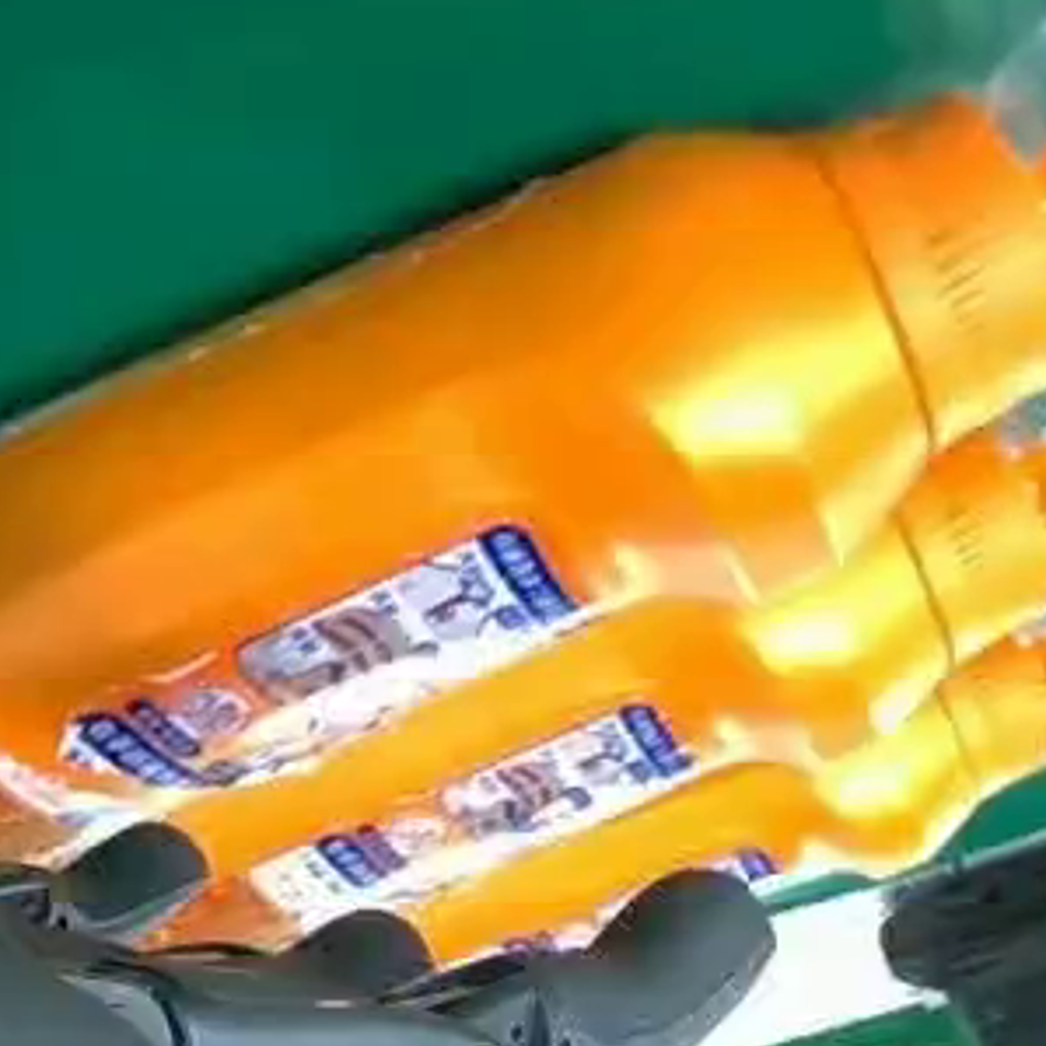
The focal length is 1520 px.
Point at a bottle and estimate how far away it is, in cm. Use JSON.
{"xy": [617, 400], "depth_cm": 21.9}
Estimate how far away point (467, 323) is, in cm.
22.5
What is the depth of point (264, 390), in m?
0.233
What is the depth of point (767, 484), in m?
0.225
